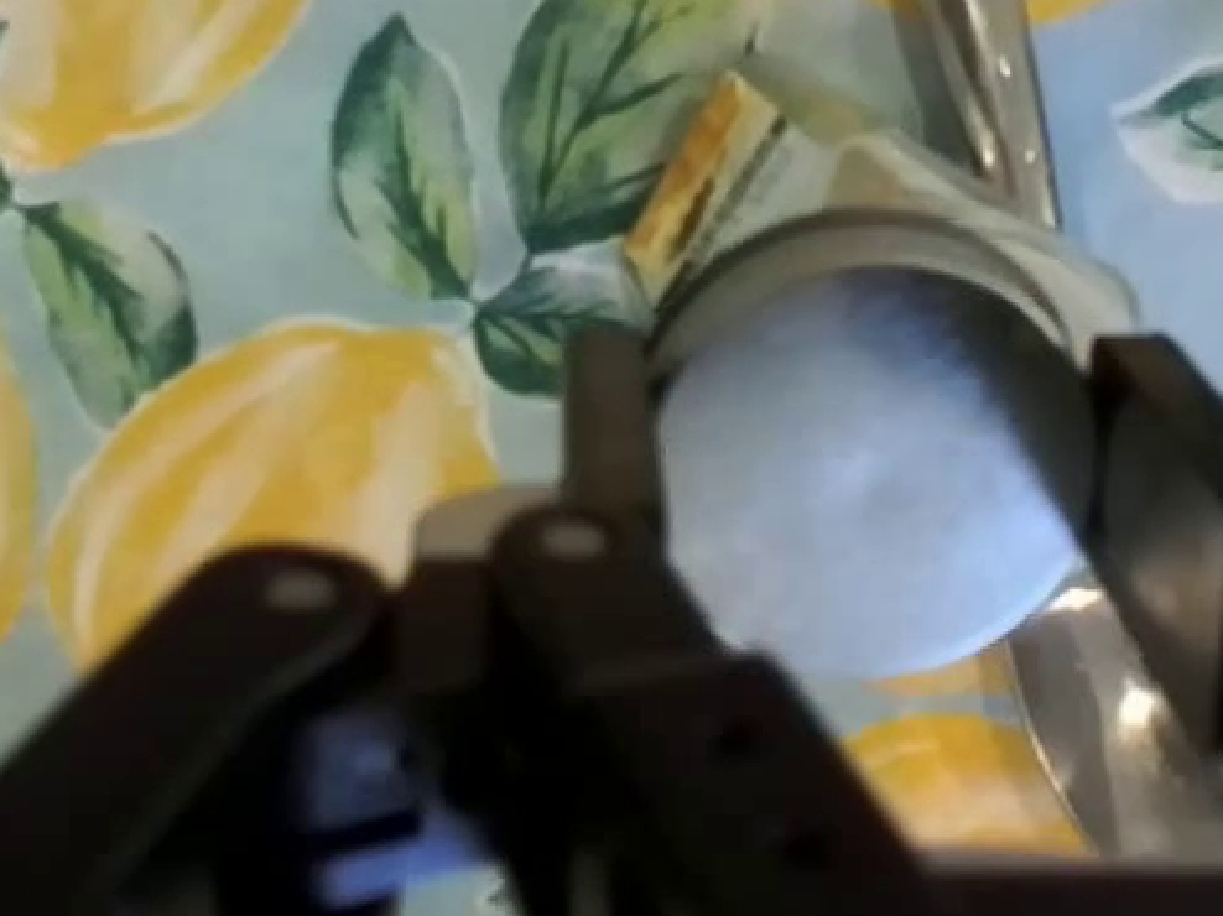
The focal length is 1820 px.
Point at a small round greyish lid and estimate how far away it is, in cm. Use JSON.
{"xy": [870, 417], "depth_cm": 17.1}
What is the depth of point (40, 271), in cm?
27.7
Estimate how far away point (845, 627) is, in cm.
17.4
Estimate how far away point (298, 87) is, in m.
0.272
